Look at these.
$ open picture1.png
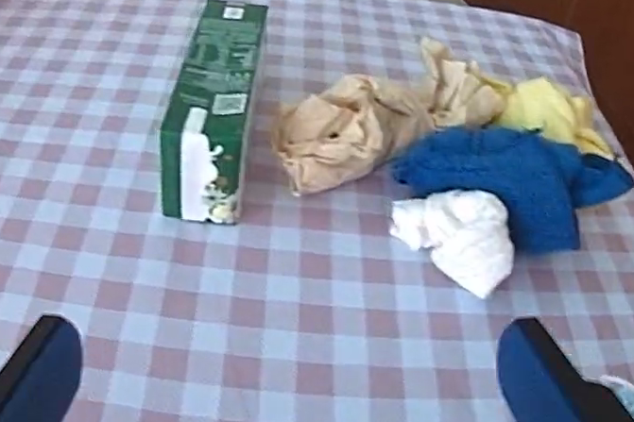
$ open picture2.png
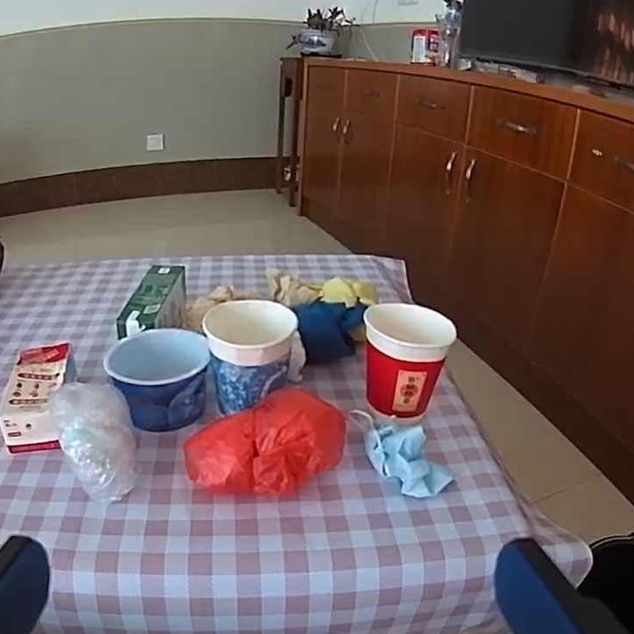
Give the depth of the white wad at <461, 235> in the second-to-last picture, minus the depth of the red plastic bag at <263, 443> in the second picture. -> -0.105 m
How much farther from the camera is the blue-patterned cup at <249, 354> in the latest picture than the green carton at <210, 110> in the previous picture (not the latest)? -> 0.107 m
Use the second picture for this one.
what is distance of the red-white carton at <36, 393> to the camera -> 0.401 m
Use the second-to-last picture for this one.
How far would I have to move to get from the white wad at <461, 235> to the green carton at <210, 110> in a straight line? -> 0.124 m
